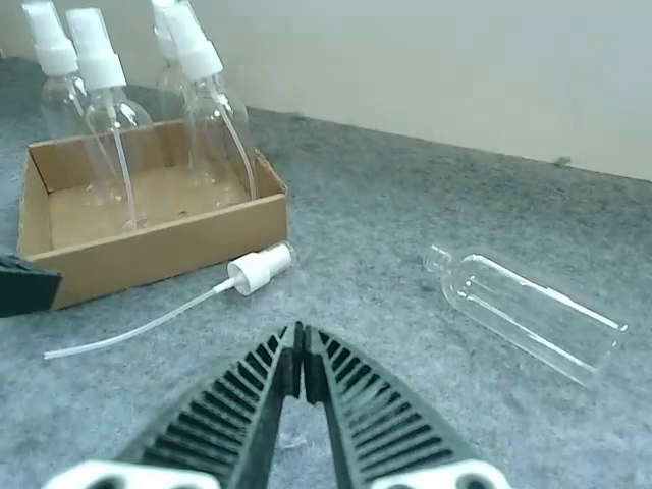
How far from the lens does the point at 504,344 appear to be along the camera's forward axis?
0.258 m

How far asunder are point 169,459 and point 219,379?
0.071 ft

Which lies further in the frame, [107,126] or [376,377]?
[107,126]

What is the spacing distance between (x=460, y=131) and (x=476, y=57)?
0.068 metres

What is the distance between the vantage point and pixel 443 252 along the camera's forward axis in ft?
1.049

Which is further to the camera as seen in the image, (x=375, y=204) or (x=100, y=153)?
(x=375, y=204)

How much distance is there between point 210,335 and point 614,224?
302mm

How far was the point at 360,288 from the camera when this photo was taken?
0.291 m

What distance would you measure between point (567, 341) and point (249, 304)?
0.185m

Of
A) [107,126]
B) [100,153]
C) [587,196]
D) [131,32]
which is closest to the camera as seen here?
[107,126]

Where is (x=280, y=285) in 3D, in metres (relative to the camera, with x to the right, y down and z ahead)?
(-0.036, 0.026, 0.292)

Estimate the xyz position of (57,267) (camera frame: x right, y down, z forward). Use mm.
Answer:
(-154, 12, 254)

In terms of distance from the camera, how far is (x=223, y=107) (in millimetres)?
300

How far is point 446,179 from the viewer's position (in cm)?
39.6

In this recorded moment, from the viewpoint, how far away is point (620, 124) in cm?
38.1

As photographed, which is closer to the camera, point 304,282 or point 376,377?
point 376,377

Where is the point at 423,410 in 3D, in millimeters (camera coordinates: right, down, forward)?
(17, 33, 92)

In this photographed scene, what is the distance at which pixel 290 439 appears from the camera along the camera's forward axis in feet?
0.699

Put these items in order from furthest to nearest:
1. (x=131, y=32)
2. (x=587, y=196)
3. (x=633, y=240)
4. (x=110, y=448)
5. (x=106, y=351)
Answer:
(x=131, y=32) > (x=587, y=196) > (x=633, y=240) > (x=106, y=351) > (x=110, y=448)

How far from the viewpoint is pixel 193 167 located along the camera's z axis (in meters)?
0.360

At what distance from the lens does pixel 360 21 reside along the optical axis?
0.415m

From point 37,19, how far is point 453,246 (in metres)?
0.302

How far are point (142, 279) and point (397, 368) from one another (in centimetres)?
16.4
